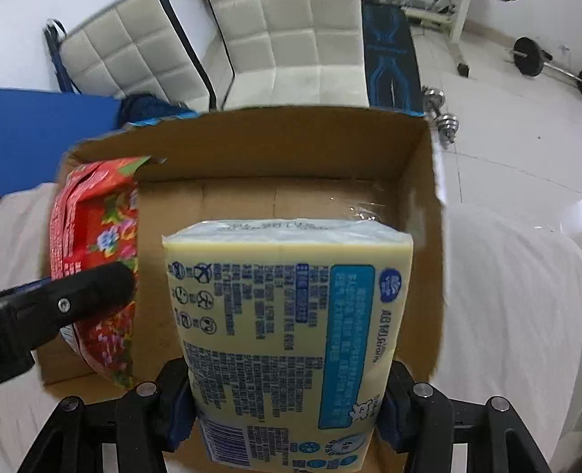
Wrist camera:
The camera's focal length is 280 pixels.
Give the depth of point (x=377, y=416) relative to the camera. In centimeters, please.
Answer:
7.4 centimeters
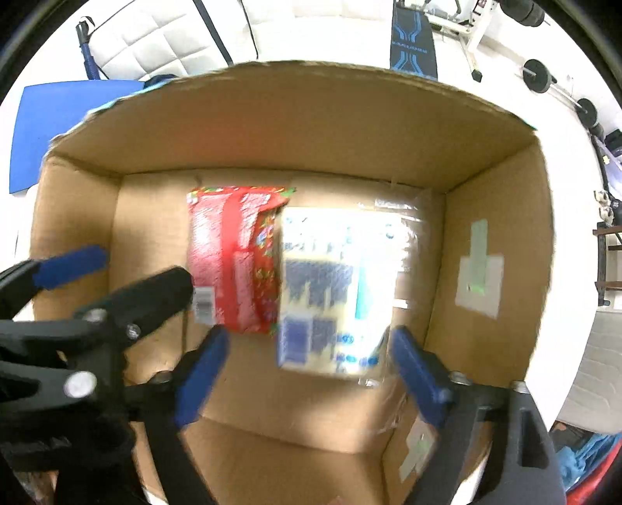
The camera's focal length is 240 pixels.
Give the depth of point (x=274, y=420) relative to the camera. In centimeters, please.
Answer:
18.2 centimeters
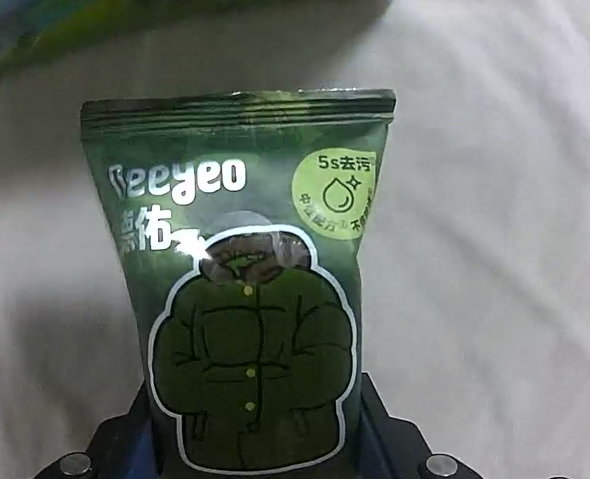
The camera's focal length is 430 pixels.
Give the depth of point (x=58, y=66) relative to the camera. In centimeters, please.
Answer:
11.6 centimeters
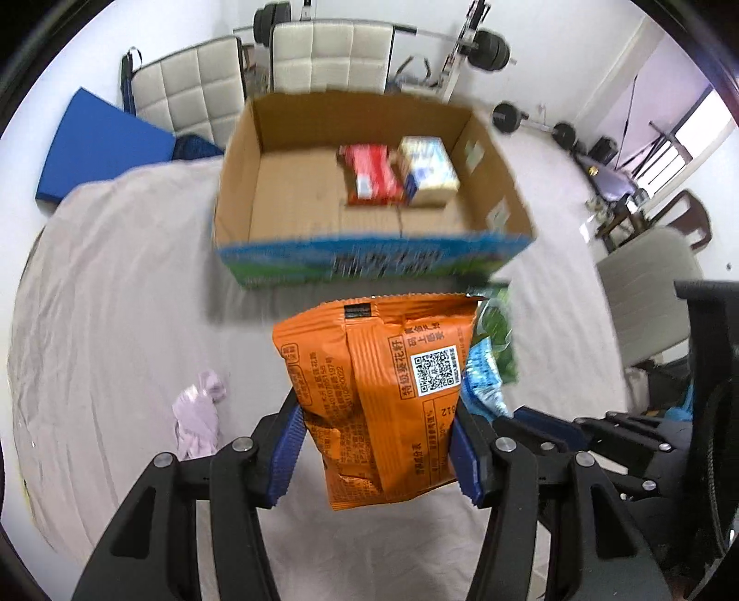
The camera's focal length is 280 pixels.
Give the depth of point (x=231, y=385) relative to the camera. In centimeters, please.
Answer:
29.0 centimeters
